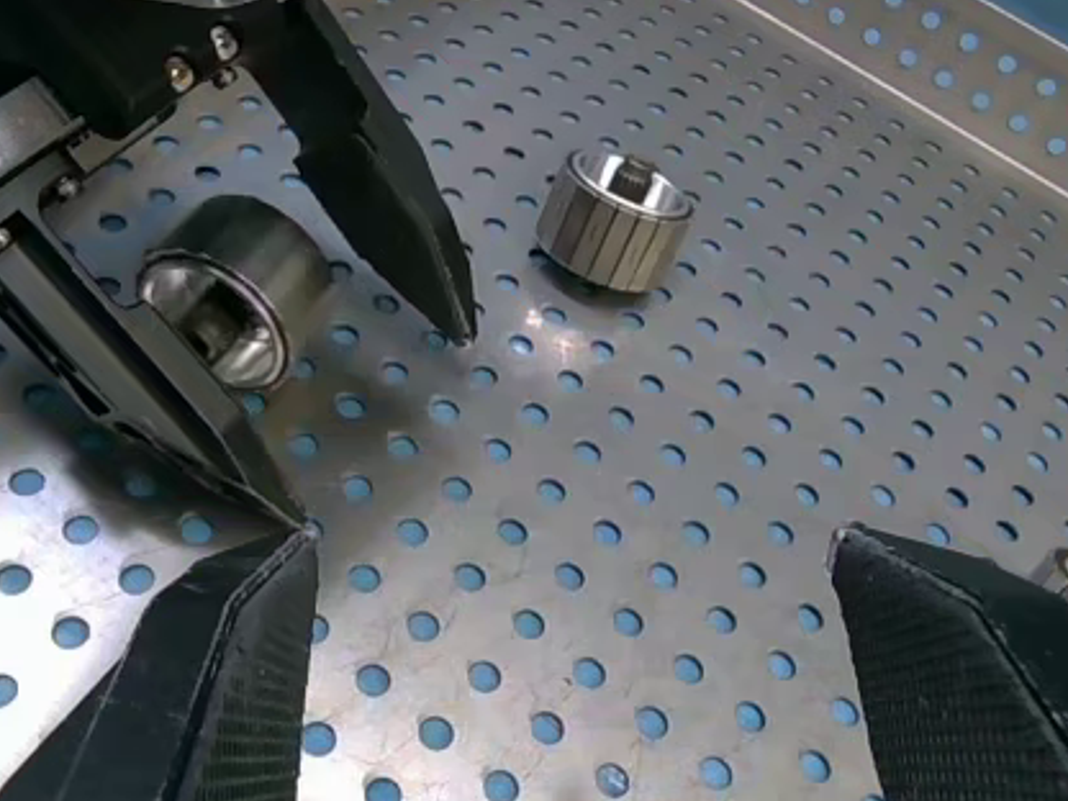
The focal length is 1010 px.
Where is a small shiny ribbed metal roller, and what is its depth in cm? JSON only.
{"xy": [614, 216], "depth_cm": 23.7}
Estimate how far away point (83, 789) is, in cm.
6.4
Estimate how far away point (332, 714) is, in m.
0.18
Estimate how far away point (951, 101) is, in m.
0.36
